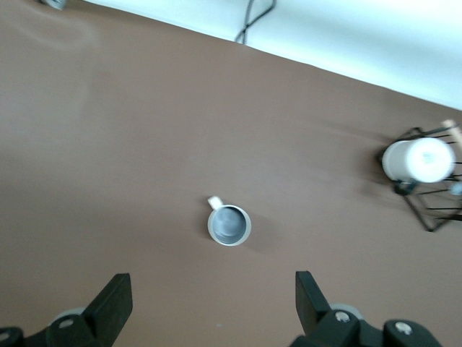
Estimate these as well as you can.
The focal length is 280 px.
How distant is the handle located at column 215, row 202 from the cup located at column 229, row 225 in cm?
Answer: 6.3
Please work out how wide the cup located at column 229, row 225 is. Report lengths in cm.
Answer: 9.4
